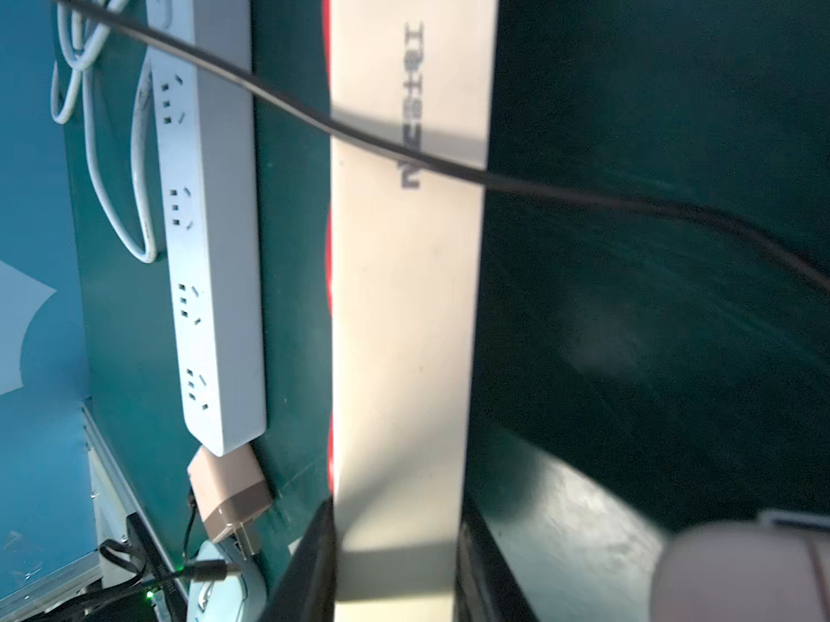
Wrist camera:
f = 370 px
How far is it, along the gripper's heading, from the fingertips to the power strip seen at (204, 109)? The fingertips would draw even with the power strip seen at (204, 109) after a forward move of 10.2 cm.
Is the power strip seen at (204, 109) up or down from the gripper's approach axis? In gripper coordinates, the vertical direction toward the power strip seen at (204, 109) is up.
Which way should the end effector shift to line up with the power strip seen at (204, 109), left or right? To grasp the power strip seen at (204, 109), the jaws have to slide left.
